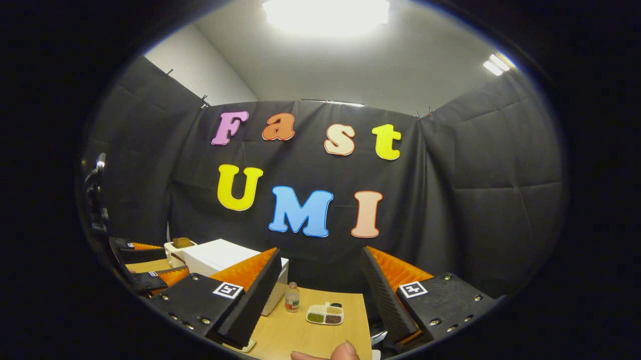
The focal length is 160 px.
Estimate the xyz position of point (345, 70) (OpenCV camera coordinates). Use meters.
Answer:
(0.343, -1.778, 1.674)

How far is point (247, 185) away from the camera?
0.874m

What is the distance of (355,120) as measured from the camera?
3.059 feet

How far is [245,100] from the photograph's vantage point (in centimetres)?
214.6

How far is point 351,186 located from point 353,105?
0.641m

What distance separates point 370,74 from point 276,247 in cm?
246.4

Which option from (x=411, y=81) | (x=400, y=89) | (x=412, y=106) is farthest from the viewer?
(x=412, y=106)

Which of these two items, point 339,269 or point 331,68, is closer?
point 339,269

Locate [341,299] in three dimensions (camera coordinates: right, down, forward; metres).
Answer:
(0.103, 0.665, 0.604)

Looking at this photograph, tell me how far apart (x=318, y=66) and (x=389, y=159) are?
1922 millimetres

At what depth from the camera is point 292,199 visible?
0.846 metres

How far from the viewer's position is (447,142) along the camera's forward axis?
0.620 metres

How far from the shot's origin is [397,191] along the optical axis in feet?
2.627

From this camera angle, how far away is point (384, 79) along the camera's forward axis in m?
1.679

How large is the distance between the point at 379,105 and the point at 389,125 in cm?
183.1

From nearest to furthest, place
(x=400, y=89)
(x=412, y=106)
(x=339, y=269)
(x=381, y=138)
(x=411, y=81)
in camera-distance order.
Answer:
1. (x=339, y=269)
2. (x=381, y=138)
3. (x=411, y=81)
4. (x=400, y=89)
5. (x=412, y=106)

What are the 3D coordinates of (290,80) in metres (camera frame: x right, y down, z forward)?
(-0.474, -1.834, 1.992)

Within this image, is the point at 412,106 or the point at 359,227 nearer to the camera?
the point at 359,227

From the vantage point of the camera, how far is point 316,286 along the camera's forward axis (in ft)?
2.413

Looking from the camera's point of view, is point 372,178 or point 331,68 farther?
point 331,68

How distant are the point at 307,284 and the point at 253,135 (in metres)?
1.089

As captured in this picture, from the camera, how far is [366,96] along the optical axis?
2.141m

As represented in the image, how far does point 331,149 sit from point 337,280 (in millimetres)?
838
